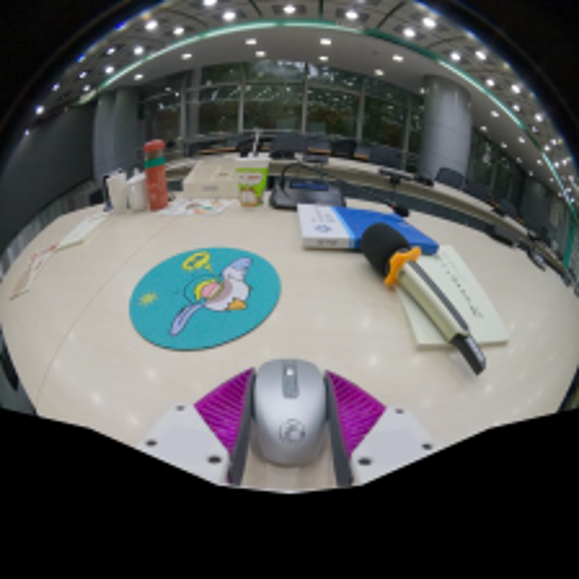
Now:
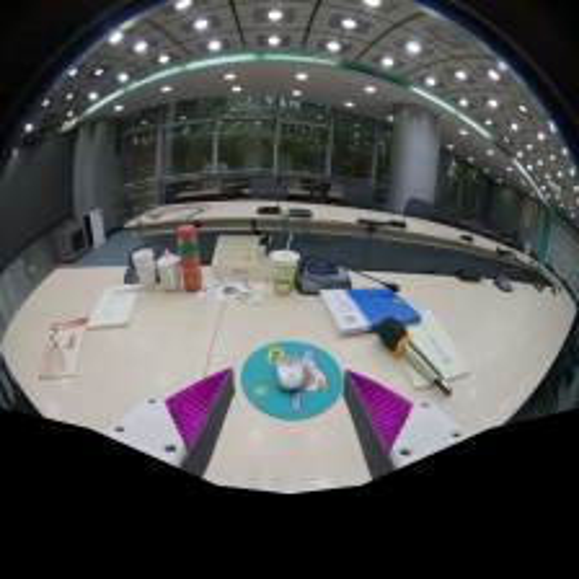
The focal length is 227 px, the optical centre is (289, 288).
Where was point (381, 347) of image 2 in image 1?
[366, 272]
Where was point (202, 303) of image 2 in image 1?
[158, 218]
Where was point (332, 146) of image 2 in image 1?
[363, 113]
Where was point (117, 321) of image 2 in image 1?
[77, 240]
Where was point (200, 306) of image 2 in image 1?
[154, 220]
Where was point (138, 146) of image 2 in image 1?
[164, 111]
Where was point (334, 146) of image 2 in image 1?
[366, 112]
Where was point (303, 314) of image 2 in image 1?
[265, 224]
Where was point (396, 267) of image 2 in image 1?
hidden
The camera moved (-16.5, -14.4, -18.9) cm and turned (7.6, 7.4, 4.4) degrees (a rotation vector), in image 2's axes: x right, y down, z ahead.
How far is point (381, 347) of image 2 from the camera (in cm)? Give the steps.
Match in image 1: (366, 272)
Lens distortion: too large to triangulate
Depth ≈ 55.6 cm
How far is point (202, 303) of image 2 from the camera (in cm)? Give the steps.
Match in image 1: (158, 218)
Lens distortion: too large to triangulate
Depth ≈ 67.7 cm
